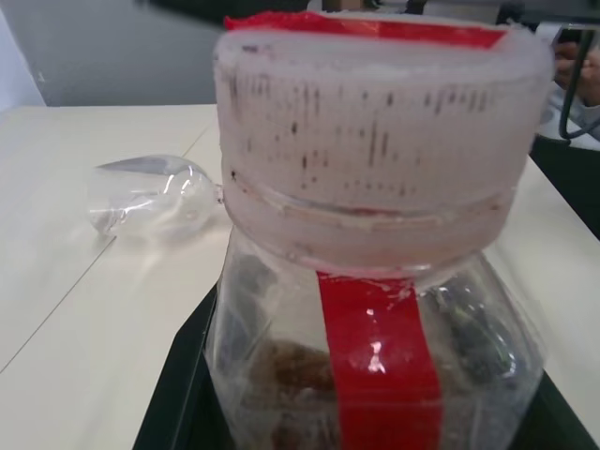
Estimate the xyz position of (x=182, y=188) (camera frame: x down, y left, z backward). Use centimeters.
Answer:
(-3.1, 9.4, -29.1)

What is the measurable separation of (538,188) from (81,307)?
0.41 meters

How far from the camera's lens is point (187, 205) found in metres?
0.30

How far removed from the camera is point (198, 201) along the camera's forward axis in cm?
30.0

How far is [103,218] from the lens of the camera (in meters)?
0.28

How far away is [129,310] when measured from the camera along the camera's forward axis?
10.30 inches

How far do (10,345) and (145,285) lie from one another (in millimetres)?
91

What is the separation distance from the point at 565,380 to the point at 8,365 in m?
0.34

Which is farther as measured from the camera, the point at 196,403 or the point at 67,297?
the point at 67,297

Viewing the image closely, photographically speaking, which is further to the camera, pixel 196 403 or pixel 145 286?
pixel 145 286

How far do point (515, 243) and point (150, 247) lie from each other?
302 mm

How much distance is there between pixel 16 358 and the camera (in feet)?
0.77

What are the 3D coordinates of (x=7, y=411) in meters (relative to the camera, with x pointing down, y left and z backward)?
(0.105, 0.168, -0.208)

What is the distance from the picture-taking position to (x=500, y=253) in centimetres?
28.6

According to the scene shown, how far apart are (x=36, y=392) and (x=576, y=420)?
264 mm

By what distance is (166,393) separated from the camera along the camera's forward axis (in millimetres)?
59

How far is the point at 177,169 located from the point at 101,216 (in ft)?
0.22

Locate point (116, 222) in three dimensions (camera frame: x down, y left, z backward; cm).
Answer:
(-0.4, 14.6, -28.9)

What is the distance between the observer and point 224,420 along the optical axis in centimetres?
6.5

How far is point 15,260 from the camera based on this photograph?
30.9 cm
